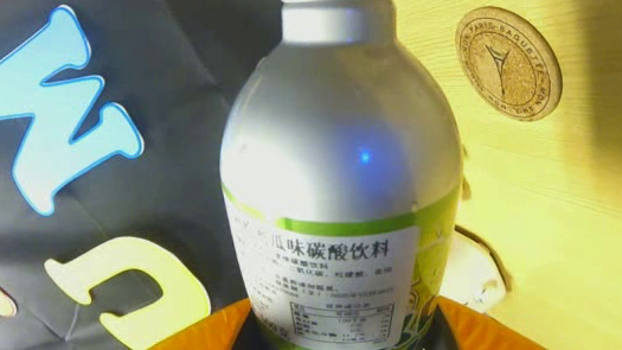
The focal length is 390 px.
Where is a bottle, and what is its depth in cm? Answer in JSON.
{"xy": [342, 182], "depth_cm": 7.6}
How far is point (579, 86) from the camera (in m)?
0.23
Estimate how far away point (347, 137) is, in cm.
7.7
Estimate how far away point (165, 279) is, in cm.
65.1
